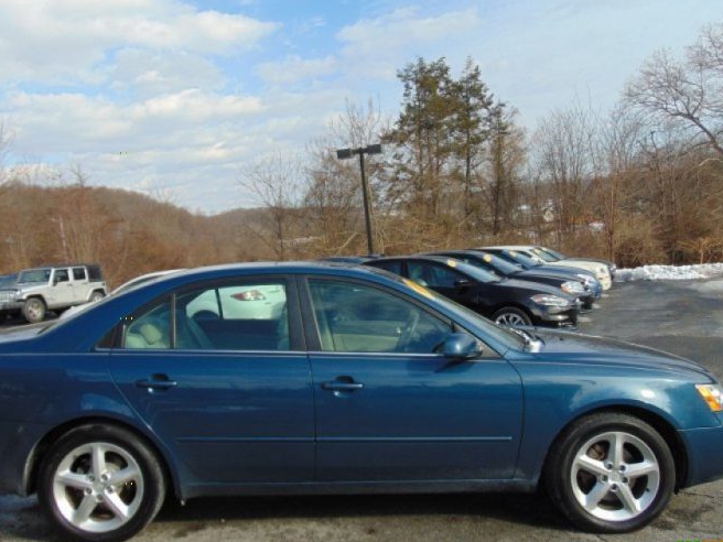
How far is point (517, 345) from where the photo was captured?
11.8ft

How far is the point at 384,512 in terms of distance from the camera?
11.9 ft

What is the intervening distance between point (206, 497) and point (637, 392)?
9.04 ft

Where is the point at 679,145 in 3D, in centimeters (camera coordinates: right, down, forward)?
(1688, -666, 3171)

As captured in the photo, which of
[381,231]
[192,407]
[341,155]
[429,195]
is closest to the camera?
[192,407]

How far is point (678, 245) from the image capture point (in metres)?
28.5

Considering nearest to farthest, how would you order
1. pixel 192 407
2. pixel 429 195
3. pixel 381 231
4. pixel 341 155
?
pixel 192 407, pixel 341 155, pixel 381 231, pixel 429 195

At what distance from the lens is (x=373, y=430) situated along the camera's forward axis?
332cm

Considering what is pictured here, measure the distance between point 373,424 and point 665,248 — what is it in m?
29.5

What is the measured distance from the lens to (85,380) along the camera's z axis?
130 inches

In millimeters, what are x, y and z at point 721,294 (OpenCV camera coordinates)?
(9299, 608, 15530)

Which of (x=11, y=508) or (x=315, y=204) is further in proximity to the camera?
(x=315, y=204)

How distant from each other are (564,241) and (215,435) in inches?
1195

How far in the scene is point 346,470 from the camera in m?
3.36

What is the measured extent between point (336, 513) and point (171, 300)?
166cm

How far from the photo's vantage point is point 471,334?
3.50 m

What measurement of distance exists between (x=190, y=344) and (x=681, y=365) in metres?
2.99

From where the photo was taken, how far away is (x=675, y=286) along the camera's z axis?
18385mm

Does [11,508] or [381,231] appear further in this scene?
[381,231]

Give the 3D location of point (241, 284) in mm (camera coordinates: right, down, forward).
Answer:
(-760, 87, 3695)

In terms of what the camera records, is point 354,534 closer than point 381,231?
Yes

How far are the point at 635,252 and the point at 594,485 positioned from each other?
1083 inches

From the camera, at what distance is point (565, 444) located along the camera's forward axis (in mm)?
3388
